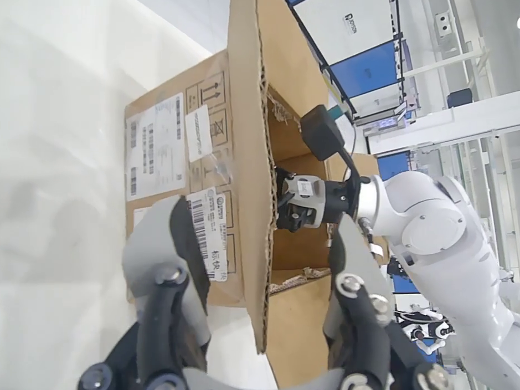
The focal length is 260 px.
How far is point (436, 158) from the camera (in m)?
7.244
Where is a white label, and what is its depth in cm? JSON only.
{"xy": [197, 120], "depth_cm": 24.3}
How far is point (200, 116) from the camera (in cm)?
24.2
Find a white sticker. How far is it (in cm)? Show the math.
Position in the image: (155, 134)
Edge pixels: (155, 106), (156, 194)
Apparent size = √((156 − 155)² + (194 − 106)²) = 88 px
Physical size ≈ 9.6 cm
Distance from the camera = focal length × physical size ÷ apparent size = 260 × 9.6 ÷ 88 = 28.4 cm
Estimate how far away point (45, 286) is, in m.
0.226
